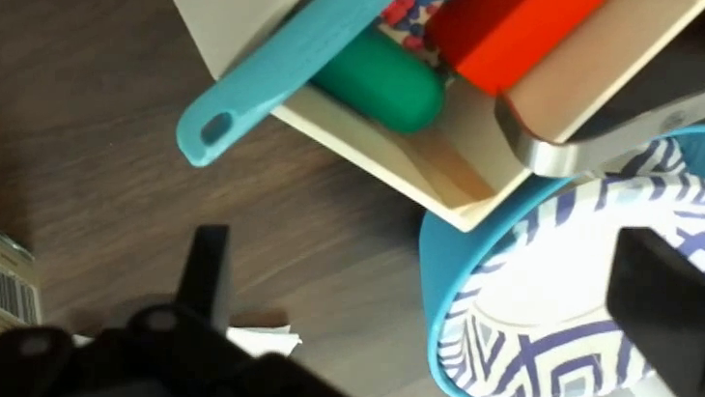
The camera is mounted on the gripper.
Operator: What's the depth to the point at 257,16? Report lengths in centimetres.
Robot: 18.7 centimetres.
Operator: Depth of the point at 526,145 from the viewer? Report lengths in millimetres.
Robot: 237 millimetres.
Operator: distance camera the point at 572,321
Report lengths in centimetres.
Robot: 38.9 centimetres.
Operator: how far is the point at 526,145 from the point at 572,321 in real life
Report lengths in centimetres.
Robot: 18.2 centimetres.
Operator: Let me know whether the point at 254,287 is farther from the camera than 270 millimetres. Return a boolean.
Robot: True
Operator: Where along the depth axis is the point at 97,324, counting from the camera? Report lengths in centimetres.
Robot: 31.6 centimetres.
